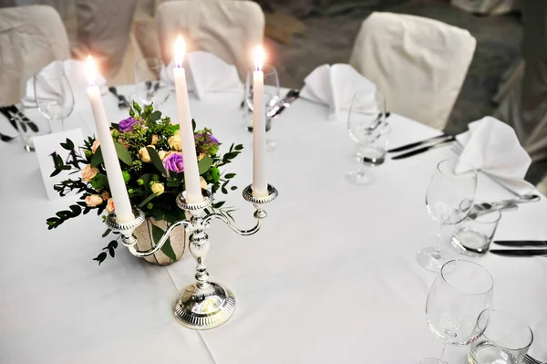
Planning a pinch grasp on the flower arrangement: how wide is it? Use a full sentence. To fit around the flower arrangement, the fingers should spread 0.3 metres.
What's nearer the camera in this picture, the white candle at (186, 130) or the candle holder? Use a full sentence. In this photo, of the white candle at (186, 130) and the candle holder, the one closer to the camera is the white candle.
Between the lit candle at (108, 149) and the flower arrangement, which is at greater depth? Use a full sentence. In this photo, of the lit candle at (108, 149) and the flower arrangement, the more distant one is the flower arrangement.
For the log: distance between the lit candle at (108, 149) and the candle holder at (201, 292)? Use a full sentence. Measured in 3D, the distance from the lit candle at (108, 149) to the candle holder at (201, 292) is 0.4 metres.
